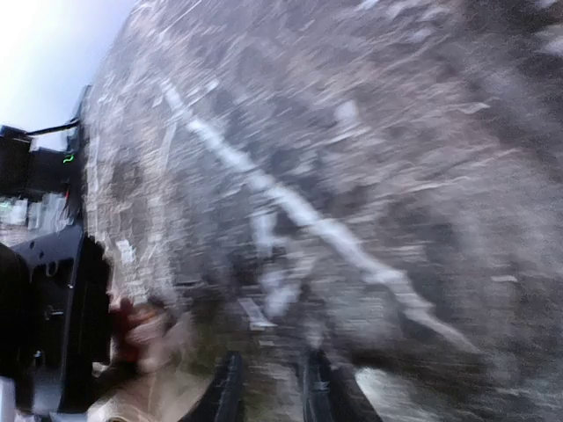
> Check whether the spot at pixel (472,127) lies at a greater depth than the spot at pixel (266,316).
No.
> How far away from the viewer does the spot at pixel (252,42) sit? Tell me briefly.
About 14.6 cm.
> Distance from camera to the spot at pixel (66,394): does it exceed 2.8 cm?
Yes.
